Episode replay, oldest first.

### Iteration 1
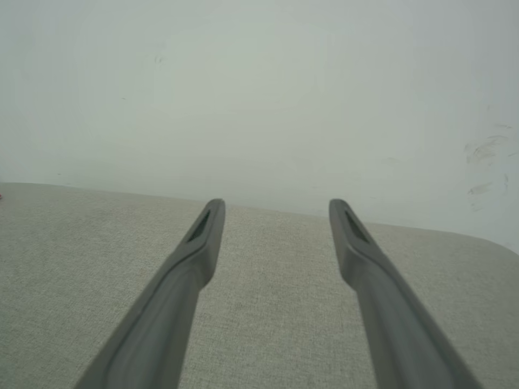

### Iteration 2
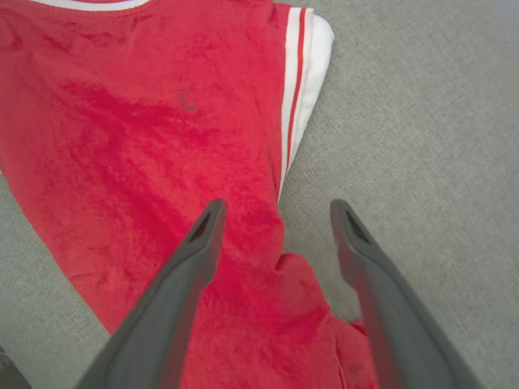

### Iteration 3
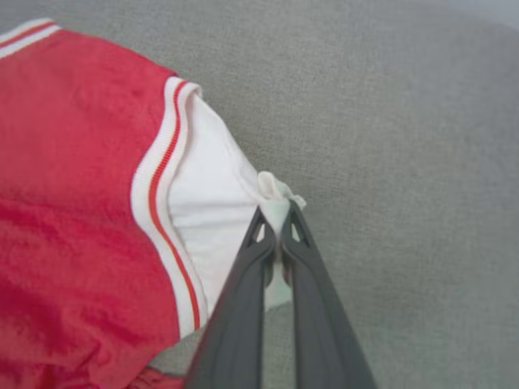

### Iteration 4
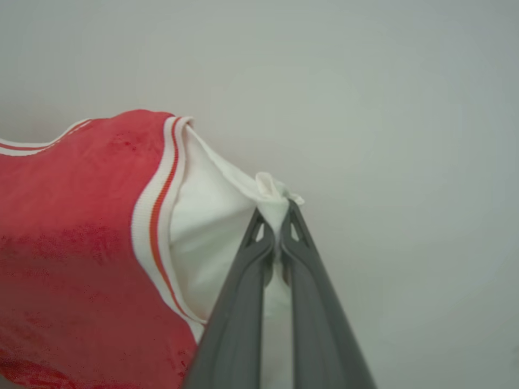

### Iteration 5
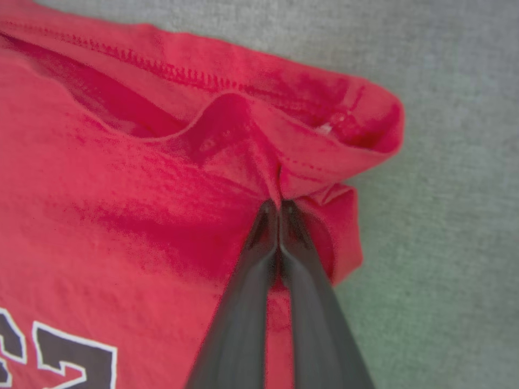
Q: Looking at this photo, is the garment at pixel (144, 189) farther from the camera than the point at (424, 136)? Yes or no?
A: yes
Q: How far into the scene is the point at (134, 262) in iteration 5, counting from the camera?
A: 104 mm
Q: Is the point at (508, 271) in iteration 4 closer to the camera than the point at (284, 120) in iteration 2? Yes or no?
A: no
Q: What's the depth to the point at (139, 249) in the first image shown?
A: 351 mm
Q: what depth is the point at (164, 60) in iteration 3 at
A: 201 mm
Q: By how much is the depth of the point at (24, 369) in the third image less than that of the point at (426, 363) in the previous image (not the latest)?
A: 170 mm
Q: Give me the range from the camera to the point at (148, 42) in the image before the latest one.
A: 226 mm
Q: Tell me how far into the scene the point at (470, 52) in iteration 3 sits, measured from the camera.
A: 221 mm
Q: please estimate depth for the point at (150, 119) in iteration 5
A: 94 mm
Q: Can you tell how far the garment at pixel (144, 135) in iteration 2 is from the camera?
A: 166 mm
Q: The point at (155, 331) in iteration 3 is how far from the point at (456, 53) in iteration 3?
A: 326 mm
